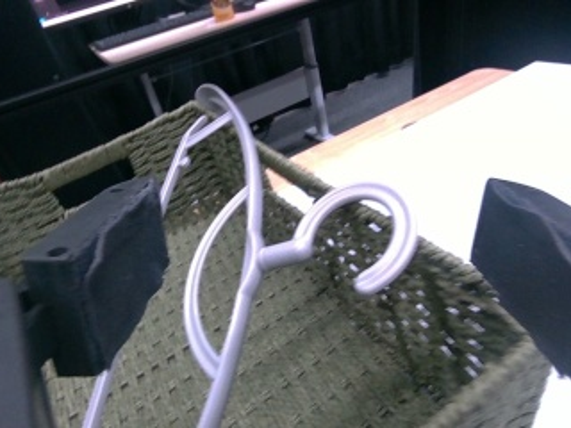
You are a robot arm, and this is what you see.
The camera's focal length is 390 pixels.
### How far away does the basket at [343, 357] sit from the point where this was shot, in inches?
10.3

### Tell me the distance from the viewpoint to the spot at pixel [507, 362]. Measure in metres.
0.132

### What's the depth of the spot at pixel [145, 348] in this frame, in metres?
0.304

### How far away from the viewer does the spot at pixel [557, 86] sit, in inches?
21.5

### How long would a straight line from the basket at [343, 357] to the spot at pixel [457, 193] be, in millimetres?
222

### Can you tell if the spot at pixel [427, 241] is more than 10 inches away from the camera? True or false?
false

